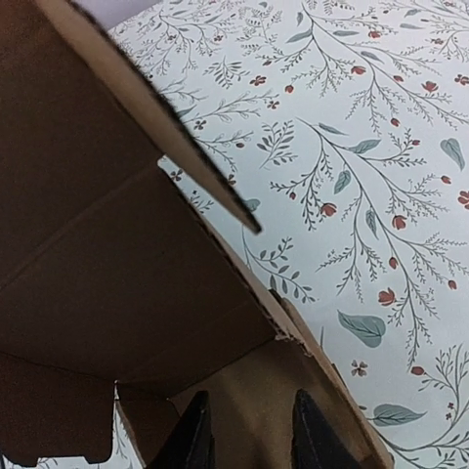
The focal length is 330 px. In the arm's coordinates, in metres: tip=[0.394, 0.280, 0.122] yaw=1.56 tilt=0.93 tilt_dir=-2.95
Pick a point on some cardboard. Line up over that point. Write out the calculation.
Cardboard: pixel (82, 277)
Going straight down, the gripper lands at: (299, 395)
Gap right in the picture ≈ -0.041 m
Gap up in the picture ≈ 0.034 m
Picture right, in the arm's axes = (cos(yaw), sin(yaw)) = (cos(1.56), sin(1.56)) = (0.011, 1.000)
Picture up, in the arm's axes = (-sin(yaw), cos(yaw)) = (-1.000, 0.011)
Move = gap right × picture right + gap up × picture up = -0.041 × (0.011, 1.000) + 0.034 × (-1.000, 0.011) = (-0.034, -0.041) m
New position = tip + move = (0.394, 0.280) + (-0.034, -0.041) = (0.360, 0.239) m
Length of the move = √((-0.034)² + (-0.041)²) = 0.053 m
Already lined up (within 0.02 m)? 0.053 ≥ 0.02, so no
